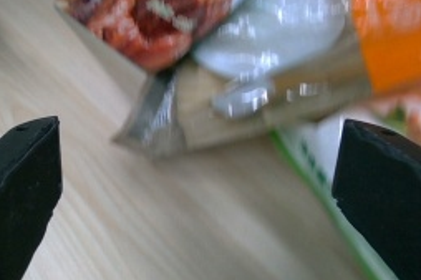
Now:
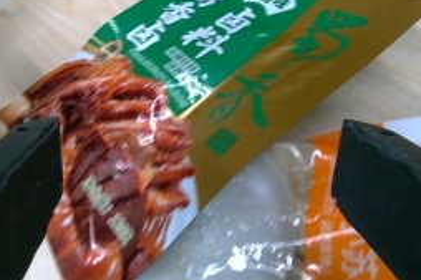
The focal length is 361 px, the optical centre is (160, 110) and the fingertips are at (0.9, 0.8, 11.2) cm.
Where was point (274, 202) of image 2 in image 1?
out of view
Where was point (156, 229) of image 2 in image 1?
[220, 5]
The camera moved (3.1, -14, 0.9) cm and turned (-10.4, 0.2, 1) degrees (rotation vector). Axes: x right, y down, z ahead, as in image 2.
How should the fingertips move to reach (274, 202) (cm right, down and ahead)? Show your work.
Same point in image 1: out of view, so can't triangulate
Estimated depth ~ 16.1 cm
Right of the camera = (x - centre x) * depth / focal length = (274 - 160) * 16.1 / 361 = 5.1 cm
Down from the camera = (y - centre y) * depth / focal length = (202 - 110) * 16.1 / 361 = 4.1 cm
Offset = (right, down, depth) - fingertips = (5.1, 4.1, 16.1) - (0.9, 0.8, 11.2) = (4.2, 3.3, 4.9) cm
Is that point where the fingertips would close? no
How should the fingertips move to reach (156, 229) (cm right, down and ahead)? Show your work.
Same point in image 1: (220, 5)
Lens distortion: small
Without the rotation = (220, 5) rotated by (10.4, -0.2, -1) degrees = (221, -72)
Parallax in y = -72 - 229 = -301 px
Pixels from centre = -72 - 110 = -182 px
Depth = (focal length * move down - pixels from centre * move ahead) / parallax = (361 * (-14) - (-182) * 0.9) / (-301) = (-5054 - (-163.8)) / (-301) = -4890.2 / (-301) = 16.2 cm
Right of the camera = (x - centre x) * depth / focal length = (156 - 160) * 16.2 / 361 = -0.2 cm
Down from the camera = (y - centre y) * depth / focal length = (229 - 110) * 16.2 / 361 = 5.3 cm
Offset = (right, down, depth) - fingertips = (-0.2, 5.3, 16.2) - (0.9, 0.8, 11.2) = (-1.1, 4.5, 5.0) cm
Is that point where the fingertips would close? no
